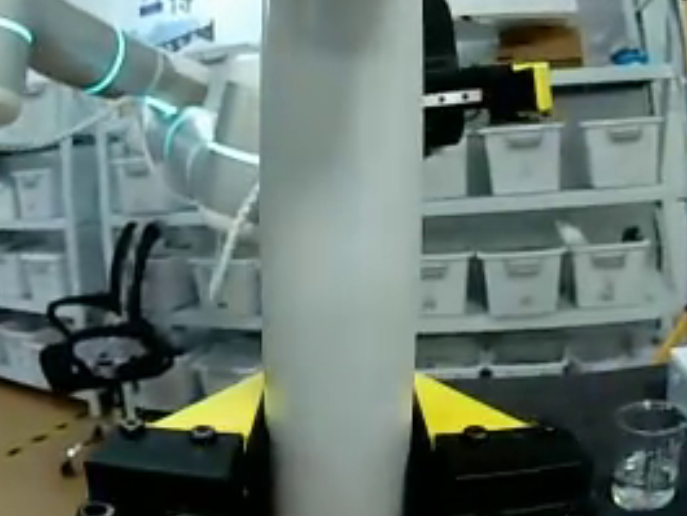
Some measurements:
closest between the surface at (x=574, y=149) and the surface at (x=156, y=24): The surface at (x=574, y=149).
point-to-point distance the surface at (x=574, y=149)–the surface at (x=156, y=24): 2.19 m.
camera depth of the surface at (x=514, y=283): 1.79 m.
the surface at (x=530, y=162) range from camera: 1.76 m.
distant one of the surface at (x=169, y=198), the surface at (x=605, y=299): The surface at (x=169, y=198).
